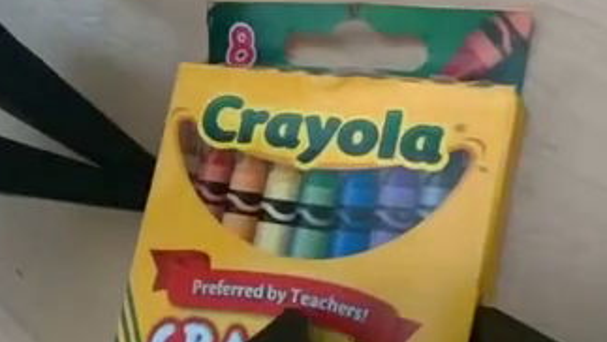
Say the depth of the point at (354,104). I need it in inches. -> 4.3 inches.
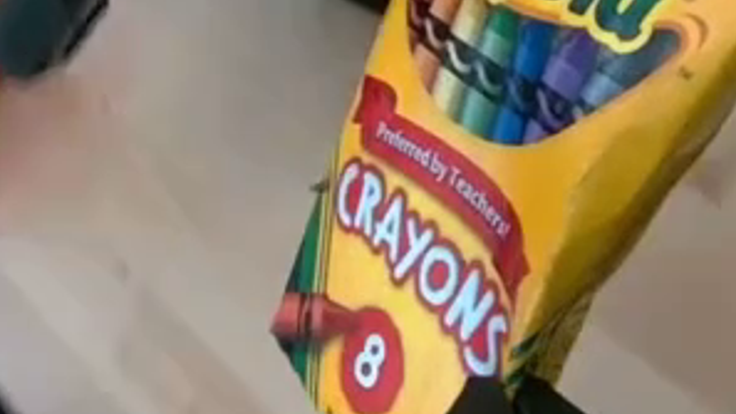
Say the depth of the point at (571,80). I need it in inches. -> 3.8 inches.
